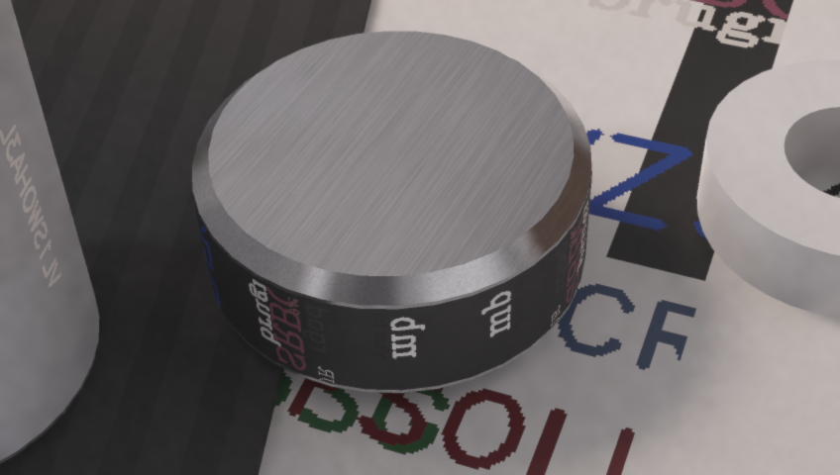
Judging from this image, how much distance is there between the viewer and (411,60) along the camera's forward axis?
319 millimetres

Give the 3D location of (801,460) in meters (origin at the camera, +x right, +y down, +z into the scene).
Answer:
(0.077, 0.045, 0.286)

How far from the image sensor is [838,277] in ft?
1.00

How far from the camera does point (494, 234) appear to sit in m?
0.28

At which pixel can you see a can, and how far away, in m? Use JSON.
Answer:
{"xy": [393, 210], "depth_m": 0.286}

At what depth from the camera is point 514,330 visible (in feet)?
0.95

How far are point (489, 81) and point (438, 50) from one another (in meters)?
0.02

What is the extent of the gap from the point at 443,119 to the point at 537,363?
2.21 inches

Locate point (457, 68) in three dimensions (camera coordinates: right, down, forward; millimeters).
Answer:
(8, -38, 317)

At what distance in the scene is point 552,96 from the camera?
1.014 feet

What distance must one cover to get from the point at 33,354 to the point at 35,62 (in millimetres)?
128

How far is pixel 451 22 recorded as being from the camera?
390 mm

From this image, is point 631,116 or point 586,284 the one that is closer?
point 586,284

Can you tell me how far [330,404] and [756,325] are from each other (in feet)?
0.31

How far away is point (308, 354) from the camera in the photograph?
28.9 cm

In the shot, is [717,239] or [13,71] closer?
[13,71]

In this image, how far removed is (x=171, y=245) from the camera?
33.0 cm

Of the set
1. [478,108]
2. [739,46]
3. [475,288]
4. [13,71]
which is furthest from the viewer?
[739,46]
